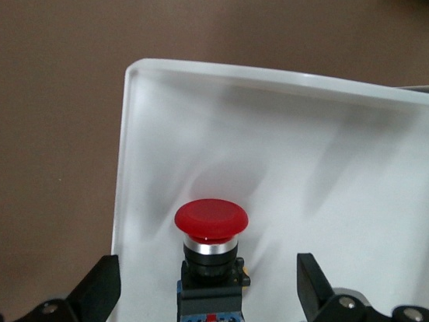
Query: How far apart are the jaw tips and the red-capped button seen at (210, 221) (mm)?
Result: About 22 mm straight-line.
